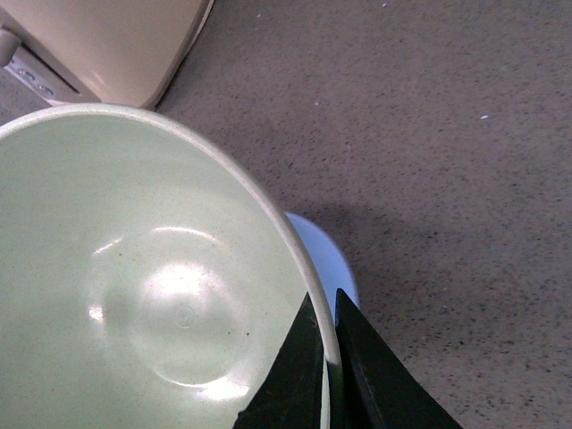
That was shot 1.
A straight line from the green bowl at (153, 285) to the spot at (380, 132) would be 23.5 centimeters long.
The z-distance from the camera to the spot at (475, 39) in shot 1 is 31.7 centimeters.
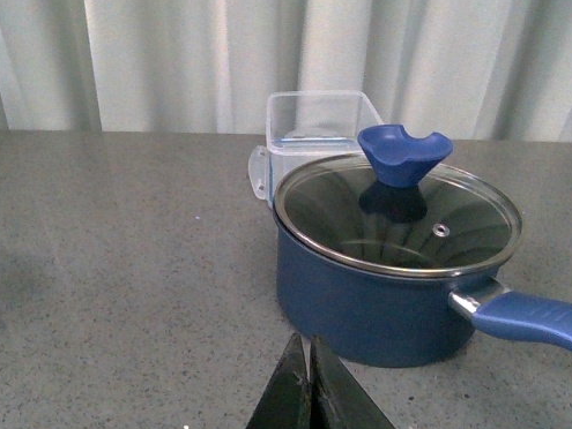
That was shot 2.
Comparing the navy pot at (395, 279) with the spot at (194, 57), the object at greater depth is the spot at (194, 57).
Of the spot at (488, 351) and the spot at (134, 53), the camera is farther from the spot at (134, 53).
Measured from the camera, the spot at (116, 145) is 65.7 centimeters away.
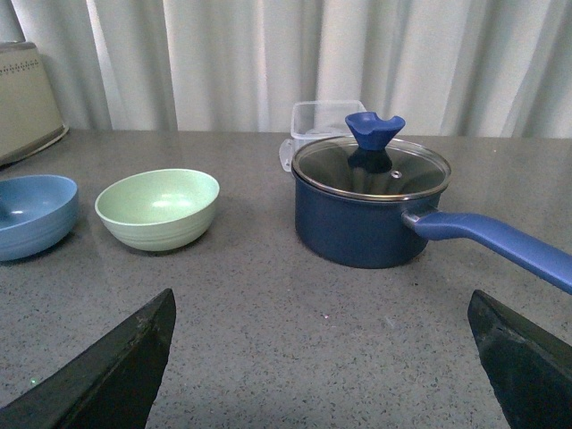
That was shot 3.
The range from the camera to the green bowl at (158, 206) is 45.2 centimeters.
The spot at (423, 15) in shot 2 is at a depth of 64.3 centimeters.
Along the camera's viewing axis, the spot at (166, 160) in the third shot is 63.6 centimeters out.
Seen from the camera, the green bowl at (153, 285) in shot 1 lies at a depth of 14.3 centimeters.
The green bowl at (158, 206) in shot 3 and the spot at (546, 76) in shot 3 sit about 79.2 centimeters from each other.
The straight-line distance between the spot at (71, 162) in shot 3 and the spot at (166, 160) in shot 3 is 17.0 centimeters.
